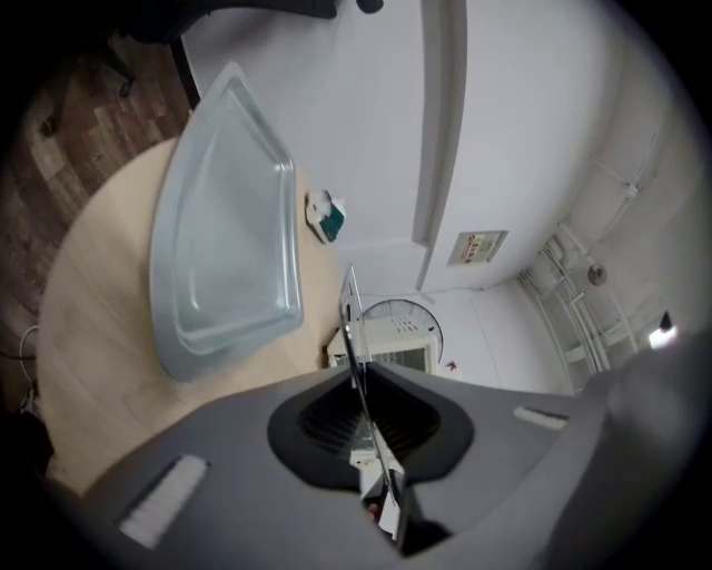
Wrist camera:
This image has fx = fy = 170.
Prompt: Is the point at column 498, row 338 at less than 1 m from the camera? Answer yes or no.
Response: no

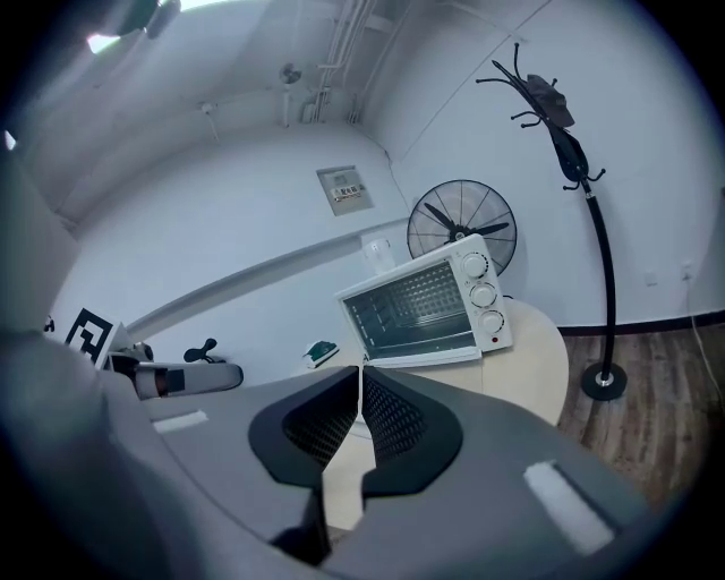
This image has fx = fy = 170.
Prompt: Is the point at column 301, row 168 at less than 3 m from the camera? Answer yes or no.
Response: yes

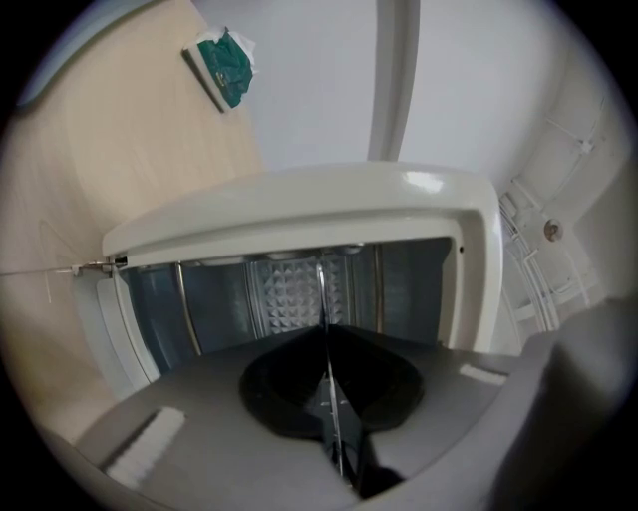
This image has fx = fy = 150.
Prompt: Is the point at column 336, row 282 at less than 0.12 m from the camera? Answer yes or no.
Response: no

